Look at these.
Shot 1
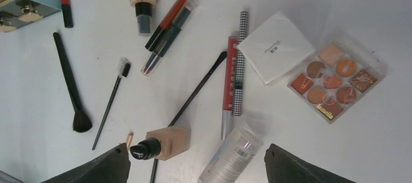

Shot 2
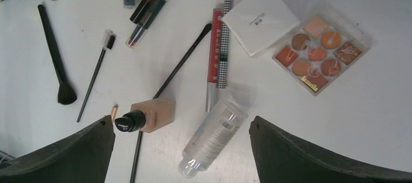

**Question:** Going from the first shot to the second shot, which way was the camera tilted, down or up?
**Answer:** down

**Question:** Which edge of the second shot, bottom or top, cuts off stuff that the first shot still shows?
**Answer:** top

